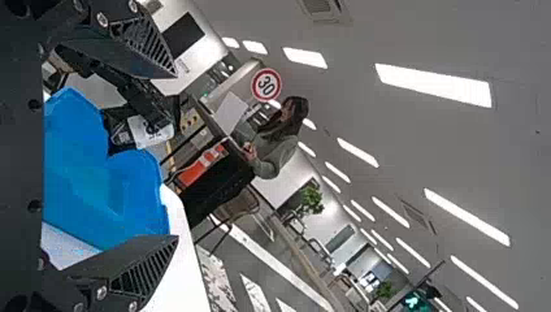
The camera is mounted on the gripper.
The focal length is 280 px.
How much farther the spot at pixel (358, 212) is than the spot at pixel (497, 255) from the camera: 3.72 m.
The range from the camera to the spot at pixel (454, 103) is 2.63 m.
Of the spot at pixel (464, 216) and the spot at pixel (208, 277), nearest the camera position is the spot at pixel (208, 277).
